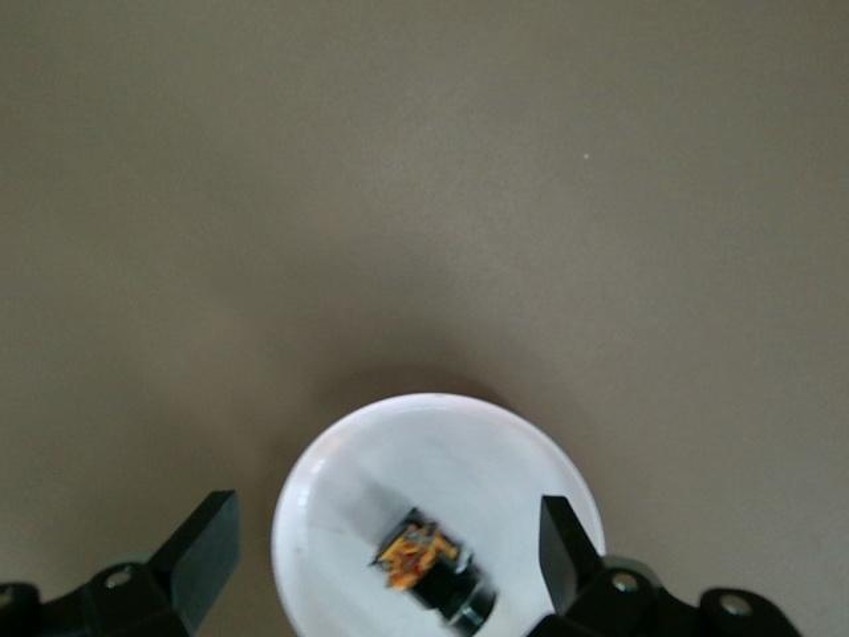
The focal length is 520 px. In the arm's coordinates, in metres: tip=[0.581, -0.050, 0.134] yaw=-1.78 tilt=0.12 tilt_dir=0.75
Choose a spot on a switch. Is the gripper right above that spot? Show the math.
Switch: pixel (431, 573)
Spot straight below the gripper: (428, 416)
Gap right in the image ≈ 0.003 m
Gap up in the image ≈ -0.078 m
Image right, in the arm's axes = (cos(yaw), sin(yaw)) = (cos(-1.78), sin(-1.78)) = (-0.208, -0.978)
Image up, in the arm's axes = (-sin(yaw), cos(yaw)) = (0.978, -0.208)
Move = gap right × image right + gap up × image up = 0.003 × (-0.208, -0.978) + (-0.078) × (0.978, -0.208) = (-0.077, 0.013) m
New position = tip + move = (0.581, -0.050) + (-0.077, 0.013) = (0.504, -0.037) m
Length of the move = √((-0.077)² + 0.013²) = 0.078 m
Lined up (within 0.02 m)? 0.078 ≥ 0.02, so no
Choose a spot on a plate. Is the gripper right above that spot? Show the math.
Plate: pixel (437, 450)
Spot straight below the gripper: (428, 416)
Gap right in the image ≈ 0.004 m
Gap up in the image ≈ -0.021 m
Image right, in the arm's axes = (cos(yaw), sin(yaw)) = (cos(-1.78), sin(-1.78)) = (-0.208, -0.978)
Image up, in the arm's axes = (-sin(yaw), cos(yaw)) = (0.978, -0.208)
Move = gap right × image right + gap up × image up = 0.004 × (-0.208, -0.978) + (-0.021) × (0.978, -0.208) = (-0.021, 0.000) m
New position = tip + move = (0.581, -0.050) + (-0.021, 0.000) = (0.560, -0.050) m
Length of the move = √((-0.021)² + 0.000²) = 0.021 m
Lined up (within 0.02 m)? 0.021 ≥ 0.02, so no
